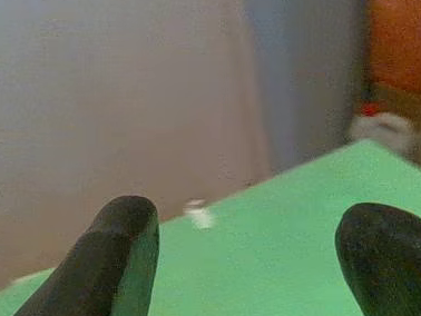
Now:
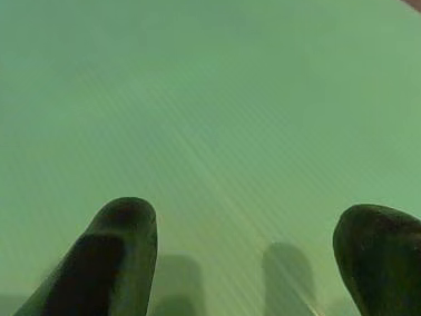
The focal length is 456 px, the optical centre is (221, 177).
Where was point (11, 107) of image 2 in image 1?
[327, 307]
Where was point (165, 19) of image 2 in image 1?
hidden
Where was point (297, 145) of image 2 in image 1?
out of view
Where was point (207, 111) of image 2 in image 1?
hidden
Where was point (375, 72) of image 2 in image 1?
out of view
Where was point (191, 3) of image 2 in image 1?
hidden
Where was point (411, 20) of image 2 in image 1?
out of view
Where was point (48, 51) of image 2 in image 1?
[333, 276]
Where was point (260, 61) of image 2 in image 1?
out of view
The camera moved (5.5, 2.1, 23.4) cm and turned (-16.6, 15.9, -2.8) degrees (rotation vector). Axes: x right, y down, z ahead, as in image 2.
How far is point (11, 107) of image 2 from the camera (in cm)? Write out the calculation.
Same point in image 1: (327, 307)
Lens distortion: small
With the camera's turn undone = (327, 307) rotated by (16.6, -15.9, 2.8) degrees = (193, 171)
Shift in x = 193 - 11 = 182 px
Pixels from centre = 193 - 221 = -28 px
Depth = (focal length × move right - pixels from centre × move ahead) / shift = (456 × 5.5 - (-28) × 23.4) / 182 = (2508 - (-655.2)) / 182 = 3163.2 / 182 = 17.4 cm
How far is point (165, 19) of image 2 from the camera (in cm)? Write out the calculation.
Same point in image 1: hidden, so can't triangulate
Depth ≈ 20.8 cm
